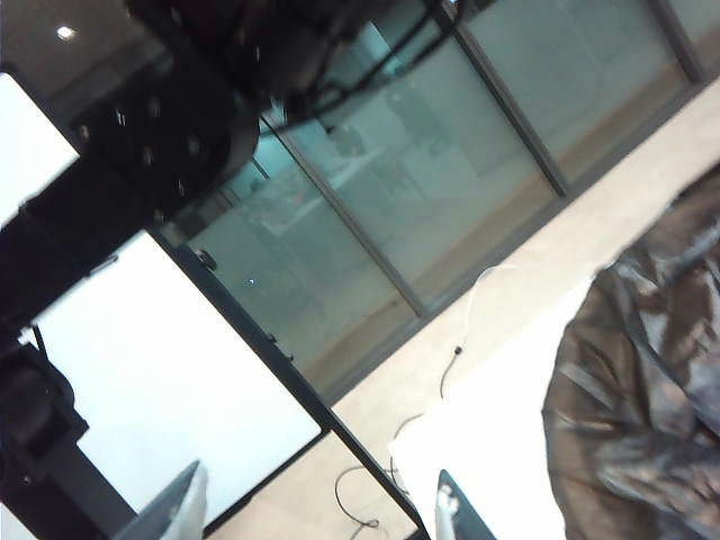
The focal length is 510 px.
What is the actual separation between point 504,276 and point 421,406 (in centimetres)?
93.4

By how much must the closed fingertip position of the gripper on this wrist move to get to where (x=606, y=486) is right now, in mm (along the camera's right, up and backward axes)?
(71, -19, -37)

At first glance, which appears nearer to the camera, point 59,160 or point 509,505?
point 509,505

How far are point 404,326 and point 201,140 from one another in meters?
2.85

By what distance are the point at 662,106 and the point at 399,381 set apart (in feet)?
7.39

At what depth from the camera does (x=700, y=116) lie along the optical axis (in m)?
2.88

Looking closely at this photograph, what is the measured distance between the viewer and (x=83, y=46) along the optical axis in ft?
9.10

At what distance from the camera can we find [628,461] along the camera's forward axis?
0.14 metres

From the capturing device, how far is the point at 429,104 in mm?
2862

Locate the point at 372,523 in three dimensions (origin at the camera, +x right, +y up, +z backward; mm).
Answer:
(22, -899, -1810)

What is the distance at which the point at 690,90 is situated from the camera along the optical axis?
3056mm

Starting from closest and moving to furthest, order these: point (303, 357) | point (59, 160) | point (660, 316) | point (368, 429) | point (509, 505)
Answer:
point (660, 316), point (509, 505), point (59, 160), point (368, 429), point (303, 357)

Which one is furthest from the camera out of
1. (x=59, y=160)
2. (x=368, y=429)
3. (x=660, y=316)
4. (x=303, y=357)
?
(x=303, y=357)

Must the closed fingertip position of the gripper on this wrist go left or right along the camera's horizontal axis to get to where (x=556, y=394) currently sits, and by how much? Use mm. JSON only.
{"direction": "right", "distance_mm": 73}

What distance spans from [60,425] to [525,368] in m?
0.52

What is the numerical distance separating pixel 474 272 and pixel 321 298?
91.1 cm

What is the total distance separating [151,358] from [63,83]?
2.51m

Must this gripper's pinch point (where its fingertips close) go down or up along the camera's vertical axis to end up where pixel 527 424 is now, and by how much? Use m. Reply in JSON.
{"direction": "down", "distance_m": 0.138}

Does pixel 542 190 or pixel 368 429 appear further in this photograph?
pixel 542 190

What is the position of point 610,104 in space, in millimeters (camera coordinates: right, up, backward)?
(1430, 965, -3019)

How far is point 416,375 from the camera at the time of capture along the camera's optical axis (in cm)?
256.0

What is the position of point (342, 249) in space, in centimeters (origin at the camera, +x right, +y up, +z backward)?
(-13.7, 11.0, -290.3)

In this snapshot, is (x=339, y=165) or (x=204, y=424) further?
(x=339, y=165)

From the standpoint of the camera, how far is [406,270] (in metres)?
2.98

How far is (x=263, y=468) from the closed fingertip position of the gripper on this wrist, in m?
1.03

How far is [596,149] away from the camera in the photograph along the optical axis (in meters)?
3.06

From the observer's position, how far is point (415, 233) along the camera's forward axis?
9.717 feet
